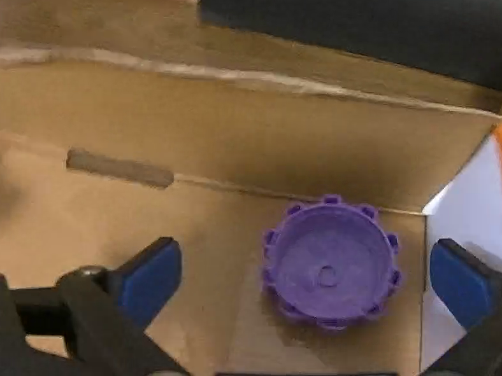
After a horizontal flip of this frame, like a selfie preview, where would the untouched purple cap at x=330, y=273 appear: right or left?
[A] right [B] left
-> B
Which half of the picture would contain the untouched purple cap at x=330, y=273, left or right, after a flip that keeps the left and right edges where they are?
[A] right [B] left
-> A
